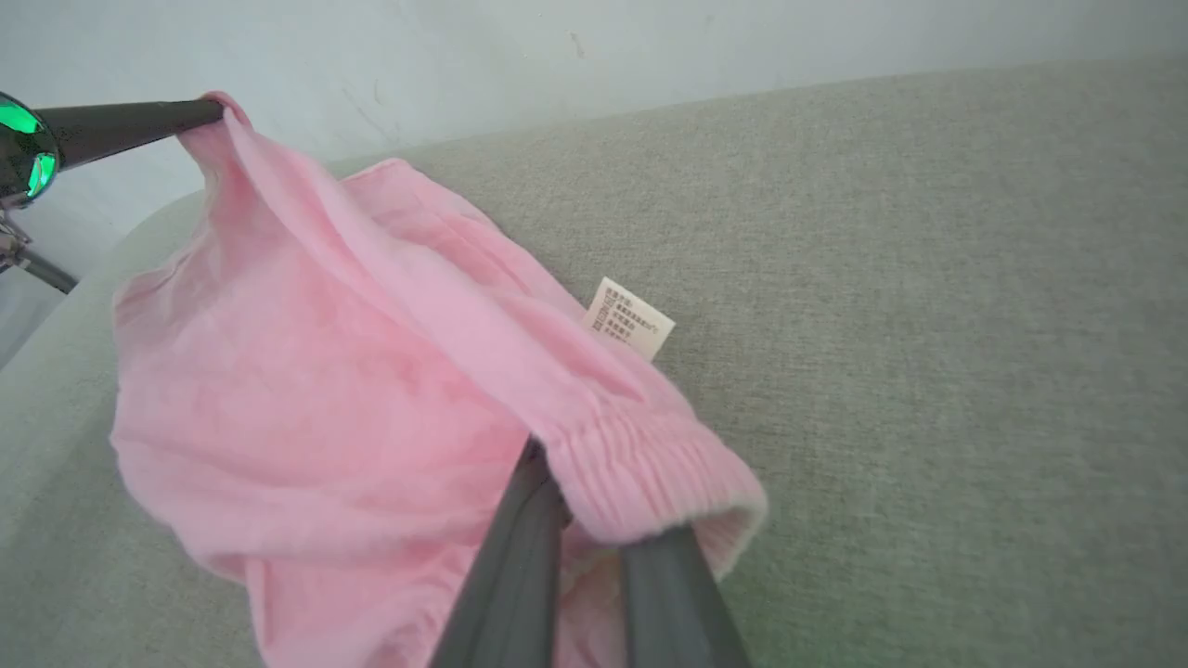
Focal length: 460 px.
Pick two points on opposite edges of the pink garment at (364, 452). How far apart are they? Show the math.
Real size ~ 14.1 cm
Opposite edges: (245, 584), (536, 264)
Apparent size = sqrt((536 - 245)**2 + (584 - 264)**2) = 433 px
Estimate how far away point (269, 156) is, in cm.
22.3
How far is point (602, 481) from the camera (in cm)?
7.1
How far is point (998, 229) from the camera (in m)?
0.15
